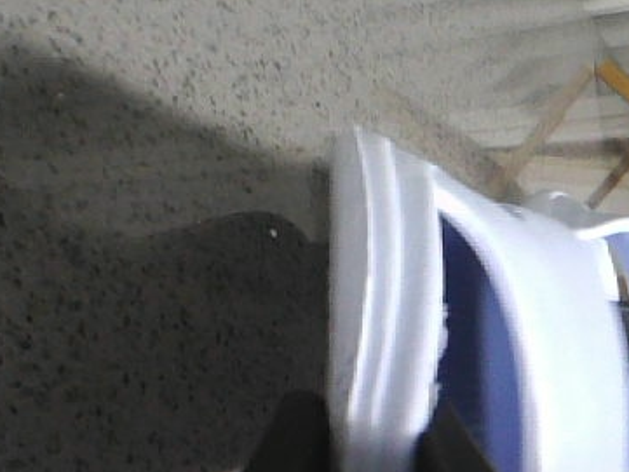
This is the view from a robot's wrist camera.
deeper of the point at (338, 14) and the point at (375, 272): the point at (338, 14)
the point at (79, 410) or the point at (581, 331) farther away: the point at (79, 410)
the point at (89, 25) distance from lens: 22 centimetres
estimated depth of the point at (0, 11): 19 centimetres
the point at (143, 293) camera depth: 23 centimetres
